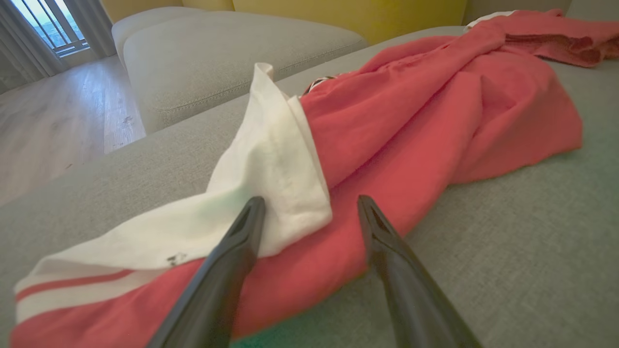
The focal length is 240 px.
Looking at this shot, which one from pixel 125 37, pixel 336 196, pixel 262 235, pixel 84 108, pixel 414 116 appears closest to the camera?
pixel 262 235

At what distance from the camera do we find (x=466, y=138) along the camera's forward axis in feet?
0.410

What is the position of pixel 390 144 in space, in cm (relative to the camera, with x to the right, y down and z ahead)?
(4.6, -2.3, 13.3)

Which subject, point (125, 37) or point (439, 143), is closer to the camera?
point (439, 143)

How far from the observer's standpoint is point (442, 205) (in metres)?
0.134

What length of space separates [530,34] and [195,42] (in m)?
0.687

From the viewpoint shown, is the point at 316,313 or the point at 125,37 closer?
the point at 316,313

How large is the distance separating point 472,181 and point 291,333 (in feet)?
0.421

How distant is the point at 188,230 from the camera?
100 mm

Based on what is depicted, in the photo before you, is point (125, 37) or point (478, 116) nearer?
point (478, 116)

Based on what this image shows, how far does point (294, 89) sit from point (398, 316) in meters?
0.273

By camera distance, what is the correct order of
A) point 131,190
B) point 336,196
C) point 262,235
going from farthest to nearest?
1. point 131,190
2. point 336,196
3. point 262,235

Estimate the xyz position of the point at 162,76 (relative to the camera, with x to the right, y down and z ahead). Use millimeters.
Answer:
(-305, -225, 481)

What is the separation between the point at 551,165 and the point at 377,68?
0.134m

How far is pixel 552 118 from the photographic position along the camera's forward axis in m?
0.146

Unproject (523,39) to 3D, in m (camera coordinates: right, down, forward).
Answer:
(0.266, -0.180, 0.276)

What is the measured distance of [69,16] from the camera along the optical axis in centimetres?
228.6

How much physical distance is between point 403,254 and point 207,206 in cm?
7.9

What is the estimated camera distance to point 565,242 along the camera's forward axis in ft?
0.375

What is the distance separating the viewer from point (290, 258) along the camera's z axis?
96 mm

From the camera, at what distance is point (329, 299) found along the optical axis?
0.106 meters

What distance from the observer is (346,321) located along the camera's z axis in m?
0.100

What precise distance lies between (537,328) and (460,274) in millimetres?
34
